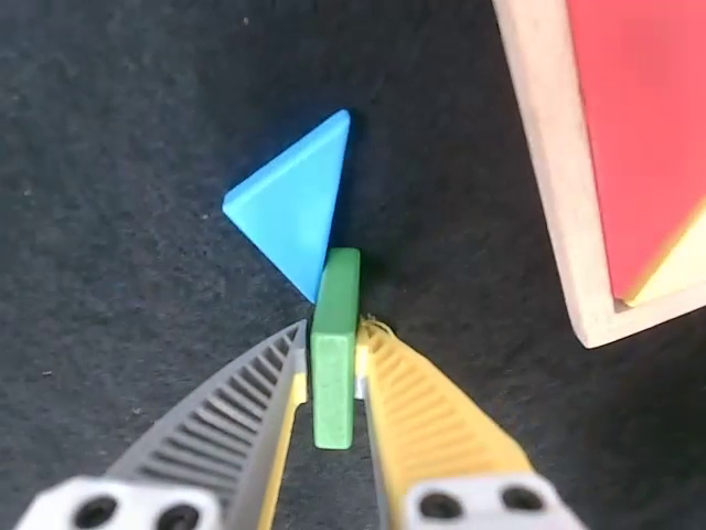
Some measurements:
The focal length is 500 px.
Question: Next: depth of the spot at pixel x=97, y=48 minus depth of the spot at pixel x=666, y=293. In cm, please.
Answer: -3.7

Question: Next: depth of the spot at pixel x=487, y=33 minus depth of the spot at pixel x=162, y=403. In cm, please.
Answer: -4.6

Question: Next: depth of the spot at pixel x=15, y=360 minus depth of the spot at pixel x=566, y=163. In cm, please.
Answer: 2.1

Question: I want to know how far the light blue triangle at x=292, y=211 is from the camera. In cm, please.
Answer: 12.3

